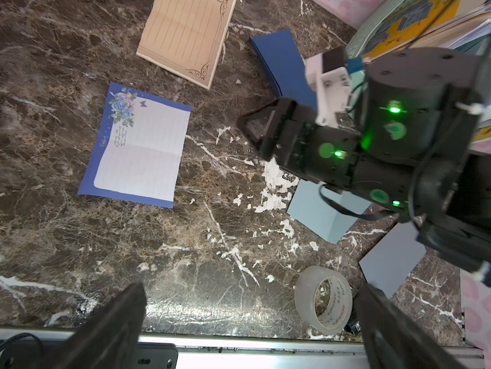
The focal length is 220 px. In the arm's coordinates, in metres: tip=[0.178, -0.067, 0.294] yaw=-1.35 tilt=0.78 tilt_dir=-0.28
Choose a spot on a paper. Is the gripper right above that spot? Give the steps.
Paper: at (184, 33)
Spot straight below the gripper: (172, 240)
Error right in the picture ≈ -0.004 m
Error up in the picture ≈ 0.338 m
Picture right, in the arm's axes = (cos(yaw), sin(yaw)) = (cos(-1.35), sin(-1.35)) = (0.219, -0.976)
Picture up, in the arm's axes = (-sin(yaw), cos(yaw)) = (0.976, 0.219)
Move = error right * picture right + error up * picture up = -0.004 * (0.219, -0.976) + 0.338 * (0.976, 0.219) = (0.329, 0.078) m
Target = tip + move = (0.178, -0.067) + (0.329, 0.078) = (0.507, 0.011) m
Length of the move = sqrt(0.329^2 + 0.078^2) = 0.338 m
Lined up (within 0.02 m)? 0.338 >= 0.02, so no
